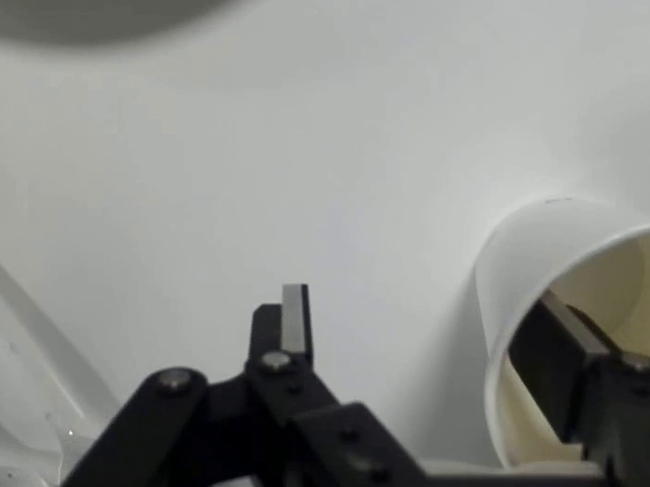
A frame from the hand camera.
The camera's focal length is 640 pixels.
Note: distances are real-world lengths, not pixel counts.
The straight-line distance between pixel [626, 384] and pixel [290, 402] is 62 millimetres.
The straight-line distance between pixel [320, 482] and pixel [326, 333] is 150 millimetres.
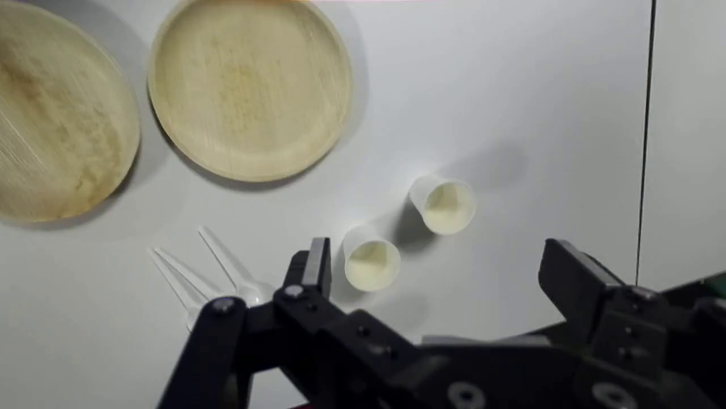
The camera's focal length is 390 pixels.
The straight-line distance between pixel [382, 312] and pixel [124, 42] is 531 millimetres.
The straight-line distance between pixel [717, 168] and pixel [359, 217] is 675 millimetres.
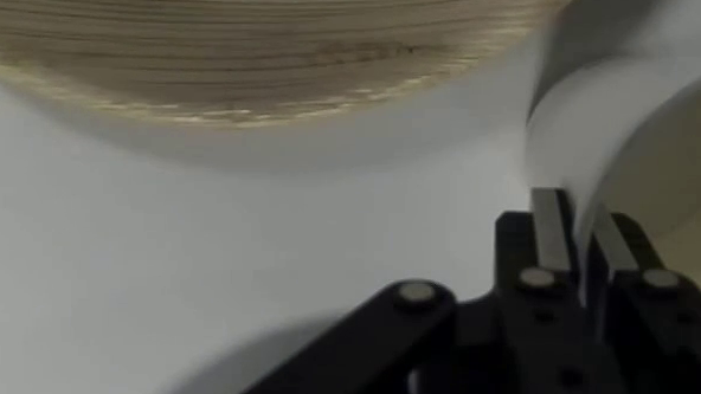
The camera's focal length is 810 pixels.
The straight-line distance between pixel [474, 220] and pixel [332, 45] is 67 millimetres.
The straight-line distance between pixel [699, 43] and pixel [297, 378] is 164 millimetres.
